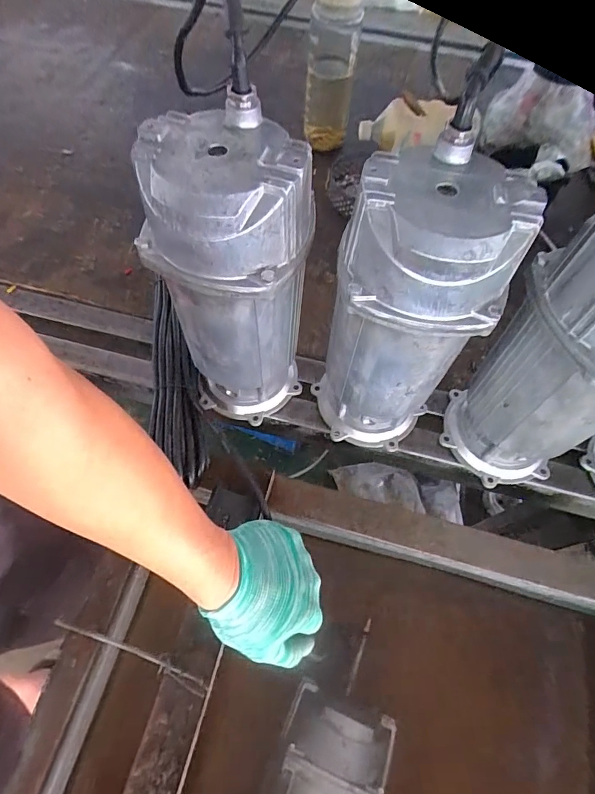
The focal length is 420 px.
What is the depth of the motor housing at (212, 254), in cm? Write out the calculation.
Opposite edges: (229, 88), (247, 420)
Actual size: about 32.6 cm
Size in the image = sqrt((247 - 229)^2 + (420 - 88)^2) = 332 px
Depth = focal length * actual size / size in the image = 420 * 32.6 / 332 = 41.2 cm
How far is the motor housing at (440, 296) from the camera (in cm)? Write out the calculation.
Opposite edges: (473, 152), (380, 445)
Actual size: about 29.4 cm
Size in the image = sqrt((473 - 380)^2 + (445 - 152)^2) = 307 px
Depth = focal length * actual size / size in the image = 420 * 29.4 / 307 = 40.2 cm
